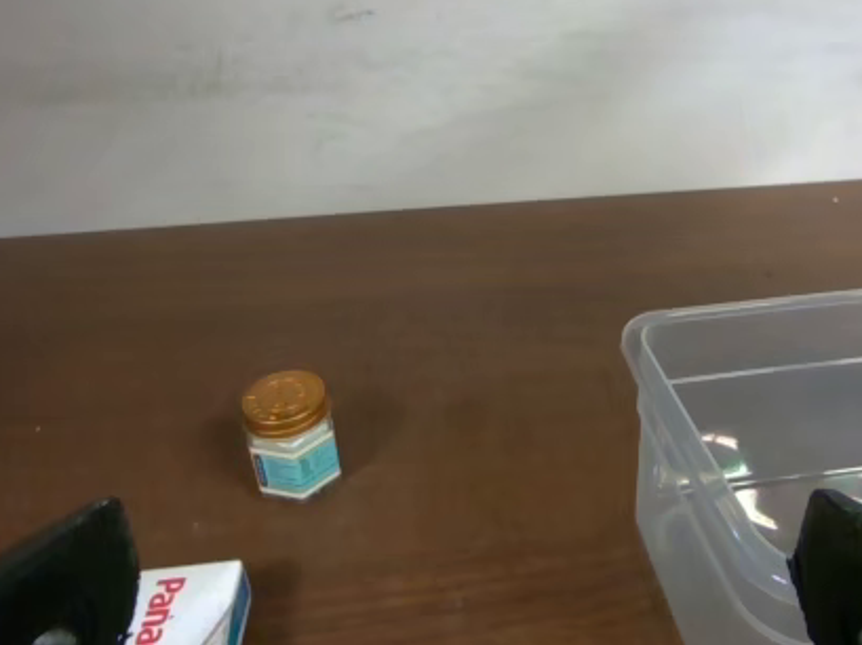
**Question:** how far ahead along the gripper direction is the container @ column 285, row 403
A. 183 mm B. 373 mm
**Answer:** A

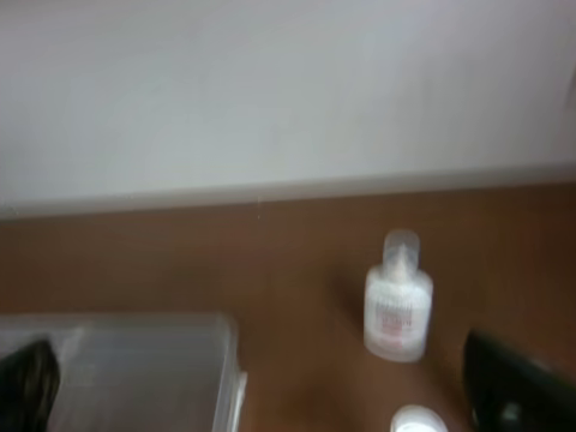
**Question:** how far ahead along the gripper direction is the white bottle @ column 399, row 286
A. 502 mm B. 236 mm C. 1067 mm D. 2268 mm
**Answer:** B

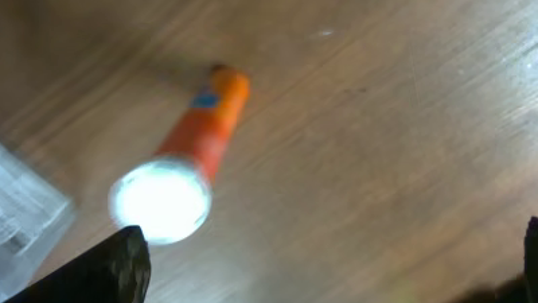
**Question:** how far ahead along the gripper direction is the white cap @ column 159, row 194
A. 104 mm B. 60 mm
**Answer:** B

